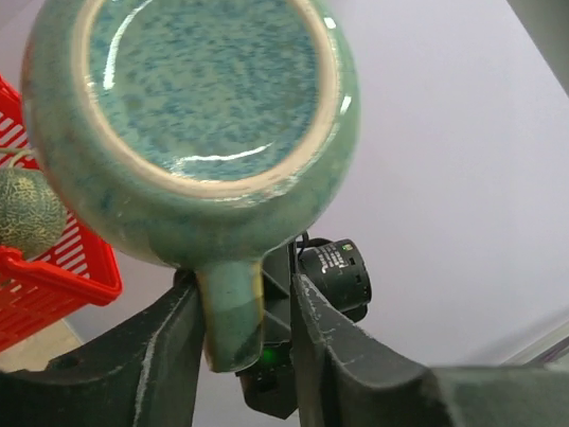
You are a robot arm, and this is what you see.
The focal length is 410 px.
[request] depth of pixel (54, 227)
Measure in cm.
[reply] It's roughly 49.2 cm from the lens.
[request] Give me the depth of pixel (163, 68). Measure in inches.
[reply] Somewhere near 4.3 in.
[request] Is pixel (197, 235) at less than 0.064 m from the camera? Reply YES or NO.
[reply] NO
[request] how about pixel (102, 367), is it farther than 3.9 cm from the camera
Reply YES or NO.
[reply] YES
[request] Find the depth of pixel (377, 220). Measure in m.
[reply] Its depth is about 0.720 m.
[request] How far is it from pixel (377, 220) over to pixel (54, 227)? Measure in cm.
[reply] They're about 49.7 cm apart.
